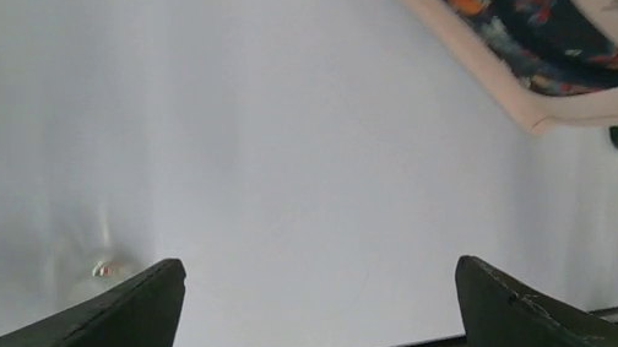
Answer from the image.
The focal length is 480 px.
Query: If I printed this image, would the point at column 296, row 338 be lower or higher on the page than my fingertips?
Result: The point at column 296, row 338 is lower in the image.
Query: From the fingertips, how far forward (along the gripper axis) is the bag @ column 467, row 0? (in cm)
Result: Roughly 26.1 cm ahead of the tips.
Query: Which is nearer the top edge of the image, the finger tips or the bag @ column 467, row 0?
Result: The bag @ column 467, row 0 is closer to the top edge than the finger tips.
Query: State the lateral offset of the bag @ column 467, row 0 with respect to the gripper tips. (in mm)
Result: 109 mm right, more or less.
